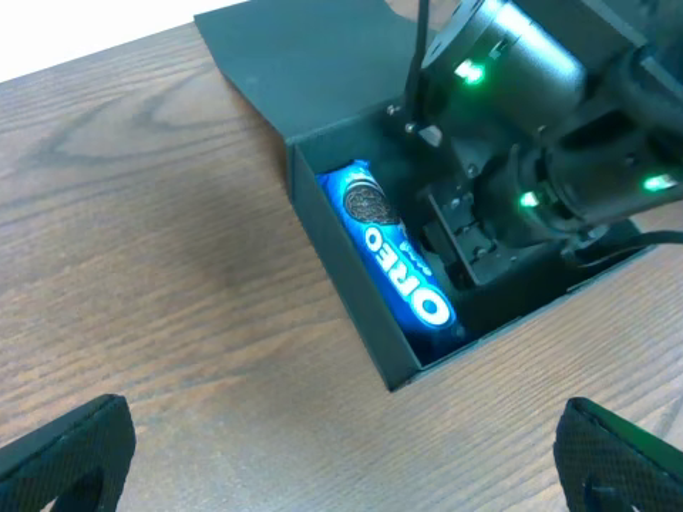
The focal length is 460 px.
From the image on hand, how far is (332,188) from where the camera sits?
358mm

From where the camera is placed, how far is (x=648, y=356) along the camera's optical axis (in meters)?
0.370

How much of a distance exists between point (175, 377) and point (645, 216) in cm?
42.8

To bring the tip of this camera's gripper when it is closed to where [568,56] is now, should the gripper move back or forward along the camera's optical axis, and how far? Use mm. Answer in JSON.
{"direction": "forward", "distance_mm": 69}

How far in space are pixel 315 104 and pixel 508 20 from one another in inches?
8.63

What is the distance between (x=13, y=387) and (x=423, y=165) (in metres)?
0.363

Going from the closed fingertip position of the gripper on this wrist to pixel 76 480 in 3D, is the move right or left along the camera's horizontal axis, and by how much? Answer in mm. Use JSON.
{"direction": "left", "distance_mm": 44}

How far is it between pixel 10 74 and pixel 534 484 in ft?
1.847

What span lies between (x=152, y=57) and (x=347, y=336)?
0.331 m

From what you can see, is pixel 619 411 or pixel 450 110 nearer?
pixel 450 110

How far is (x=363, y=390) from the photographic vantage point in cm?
34.1

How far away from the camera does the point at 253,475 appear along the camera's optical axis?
1.023 ft

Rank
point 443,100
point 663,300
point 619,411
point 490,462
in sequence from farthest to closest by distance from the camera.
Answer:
point 663,300 > point 619,411 > point 490,462 > point 443,100

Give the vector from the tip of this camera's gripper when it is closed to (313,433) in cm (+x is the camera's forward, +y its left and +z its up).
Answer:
(23.1, 1.9, -9.1)

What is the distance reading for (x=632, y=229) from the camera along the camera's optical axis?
331mm

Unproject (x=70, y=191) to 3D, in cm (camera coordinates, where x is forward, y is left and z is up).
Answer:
(38.4, 22.7, 5.4)

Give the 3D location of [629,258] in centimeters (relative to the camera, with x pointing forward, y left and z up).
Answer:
(32.3, -20.3, -0.1)

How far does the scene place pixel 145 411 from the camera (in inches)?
12.65

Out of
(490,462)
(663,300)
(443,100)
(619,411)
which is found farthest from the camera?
(663,300)

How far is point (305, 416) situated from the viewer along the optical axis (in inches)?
13.00

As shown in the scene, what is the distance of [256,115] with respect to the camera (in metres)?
0.431

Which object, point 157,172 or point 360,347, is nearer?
point 360,347

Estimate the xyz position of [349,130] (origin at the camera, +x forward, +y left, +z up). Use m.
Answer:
(0.352, -0.006, 0.096)

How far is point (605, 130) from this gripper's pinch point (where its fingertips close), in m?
0.162

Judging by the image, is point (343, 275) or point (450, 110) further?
point (343, 275)

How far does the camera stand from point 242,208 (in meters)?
0.392

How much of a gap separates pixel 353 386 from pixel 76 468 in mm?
277
